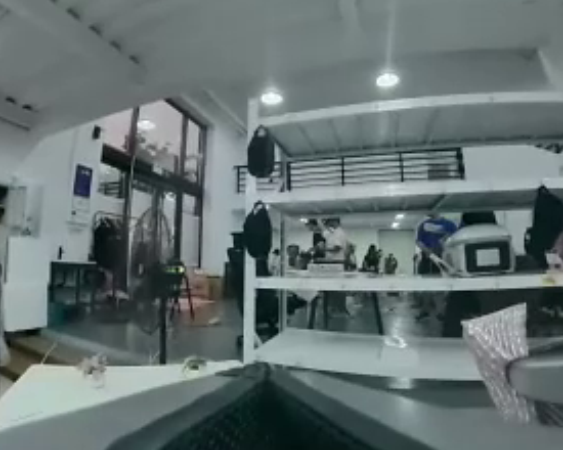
Pixel (91, 324) vs pixel (35, 363), which is nearer the lens? Tell me briefly.
That's pixel (35, 363).
Guess how far pixel (74, 17) is from the lens. Tell me briefly.
Roughly 5.7 ft from the viewpoint.
How far is pixel (273, 340) from where the picture was taken? Tell me briefly.
I'd say 5.4 ft.
Which is nearer in depth, pixel (11, 340) or pixel (330, 412)? Tell me briefly.
That's pixel (330, 412).
Give the depth of pixel (52, 91) relative to the camera. Tell me briefly.
Maybe 8.4 ft.
